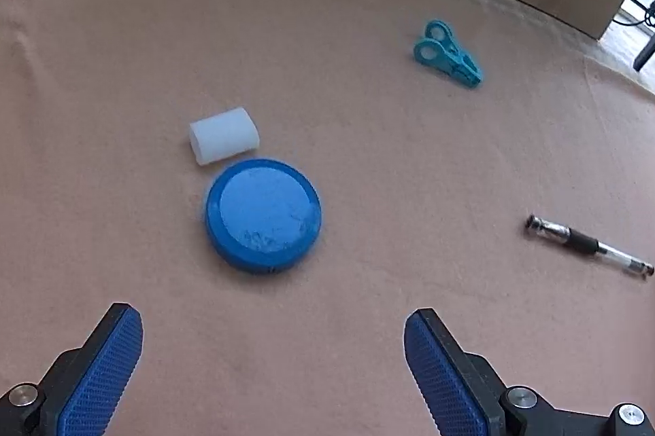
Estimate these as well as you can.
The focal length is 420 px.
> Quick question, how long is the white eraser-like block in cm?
3.2cm
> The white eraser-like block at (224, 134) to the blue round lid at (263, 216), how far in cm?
4.3cm
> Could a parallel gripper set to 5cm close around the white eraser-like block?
yes
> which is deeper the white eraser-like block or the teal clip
the teal clip
